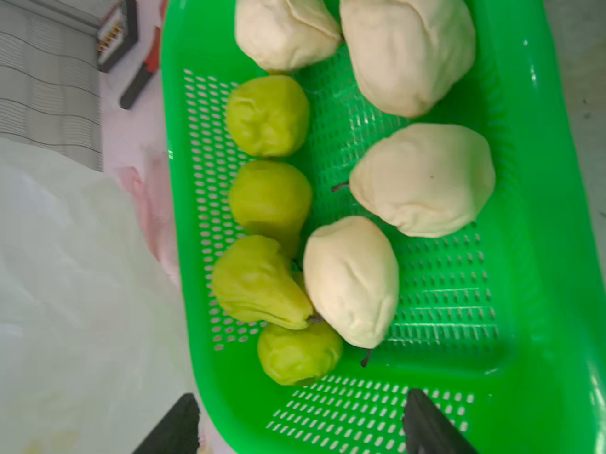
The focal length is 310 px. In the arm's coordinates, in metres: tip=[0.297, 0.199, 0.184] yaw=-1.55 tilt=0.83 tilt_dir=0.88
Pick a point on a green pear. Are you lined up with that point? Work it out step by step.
Green pear: at (257, 292)
Going straight down, the gripper lands at: (445, 316)
Error right in the image ≈ -0.105 m
Error up in the image ≈ 0.016 m
Image right, in the arm's axes = (cos(yaw), sin(yaw)) = (cos(-1.55), sin(-1.55)) = (0.021, -1.000)
Image up, in the arm's axes = (-sin(yaw), cos(yaw)) = (1.000, 0.021)
Move = error right × image right + error up × image up = -0.105 × (0.021, -1.000) + 0.016 × (1.000, 0.021) = (0.014, 0.105) m
New position = tip + move = (0.297, 0.199) + (0.014, 0.105) = (0.311, 0.304) m
Length of the move = √(0.014² + 0.105²) = 0.106 m
Lined up (within 0.02 m)? 0.106 ≥ 0.02, so no
